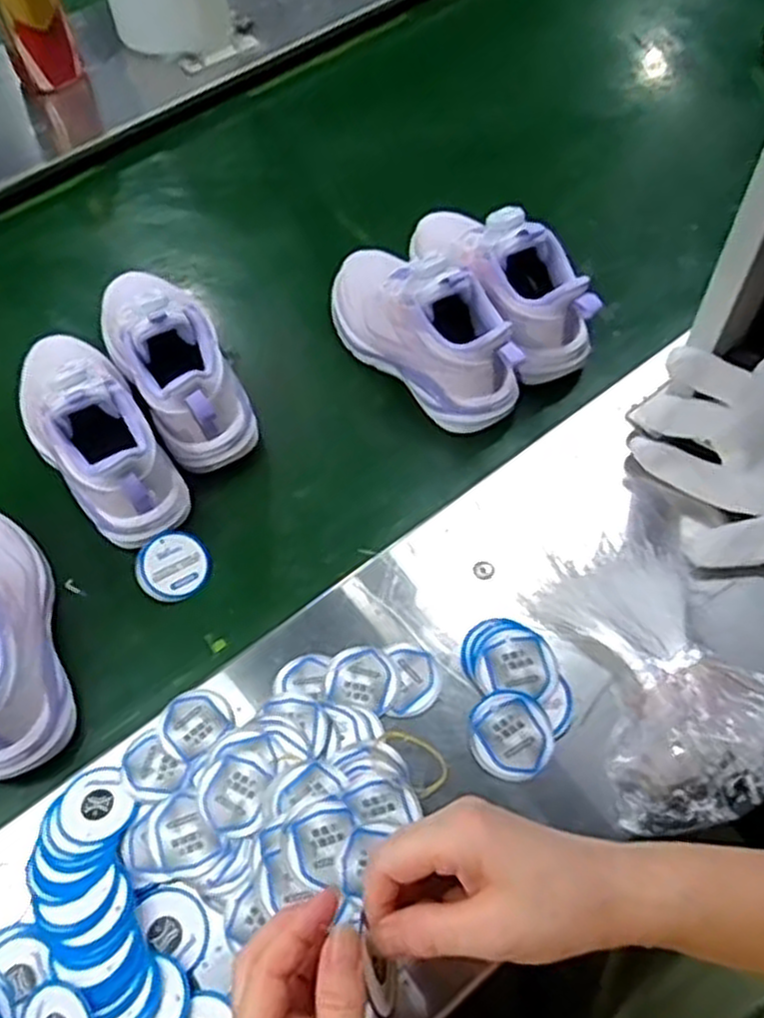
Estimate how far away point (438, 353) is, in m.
0.597
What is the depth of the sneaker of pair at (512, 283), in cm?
64.2
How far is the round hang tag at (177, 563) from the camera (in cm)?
58.0
